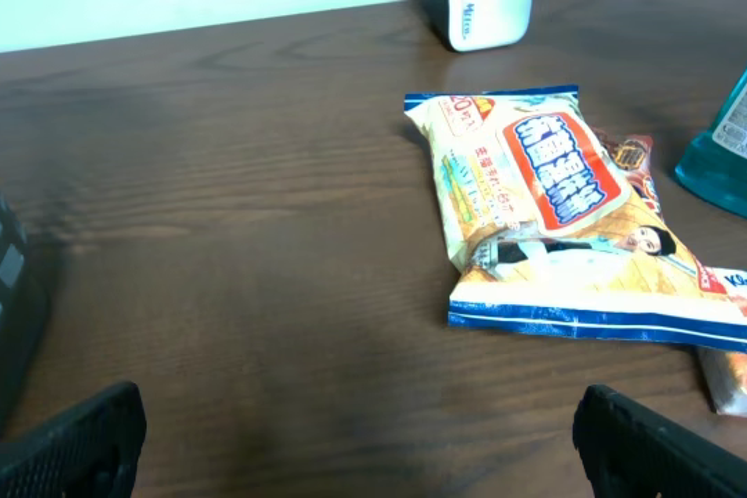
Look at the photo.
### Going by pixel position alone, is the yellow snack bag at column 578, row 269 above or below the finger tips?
Above

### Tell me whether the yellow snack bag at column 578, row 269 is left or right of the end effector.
Right

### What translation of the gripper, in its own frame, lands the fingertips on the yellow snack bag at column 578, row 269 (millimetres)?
Right by 104 millimetres, then down by 28 millimetres, then forward by 113 millimetres

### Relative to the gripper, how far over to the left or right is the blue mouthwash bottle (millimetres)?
Right by 238 millimetres

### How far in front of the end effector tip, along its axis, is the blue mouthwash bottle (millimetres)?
About 203 millimetres

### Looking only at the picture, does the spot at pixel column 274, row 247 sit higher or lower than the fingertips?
Higher

